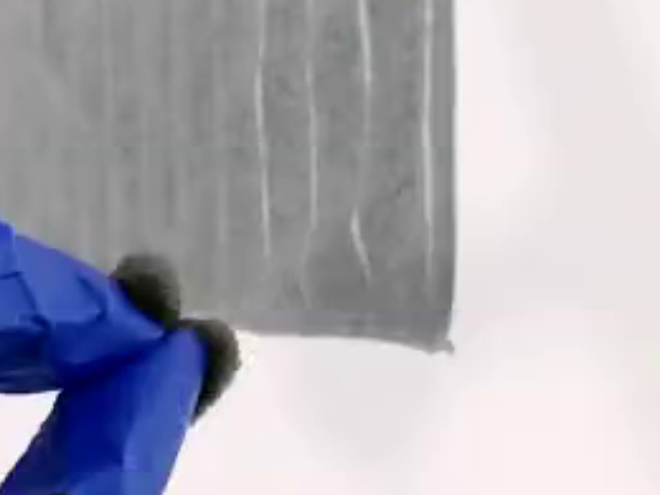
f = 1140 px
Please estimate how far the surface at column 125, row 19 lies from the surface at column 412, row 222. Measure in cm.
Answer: That's roughly 13.2 cm.
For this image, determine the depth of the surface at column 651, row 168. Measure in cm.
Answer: It's 24.7 cm away.
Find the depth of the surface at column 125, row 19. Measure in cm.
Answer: The depth is 36.3 cm.
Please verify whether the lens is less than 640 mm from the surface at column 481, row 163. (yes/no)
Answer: Yes
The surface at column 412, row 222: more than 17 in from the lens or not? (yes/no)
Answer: No
